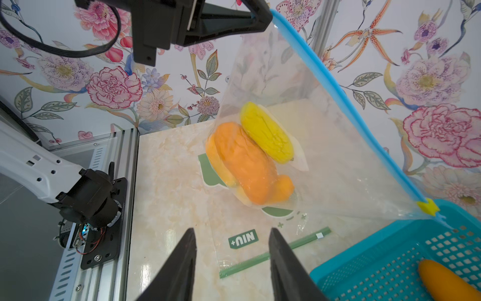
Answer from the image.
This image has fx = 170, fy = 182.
Query: How far away from the viewer does the basket located at (390, 260) sit?
Result: Roughly 34.8 centimetres.
Query: Find the left/right offset of the basket located at (390, 260) relative to the tips of the gripper.
Result: 32.0 centimetres right, approximately.
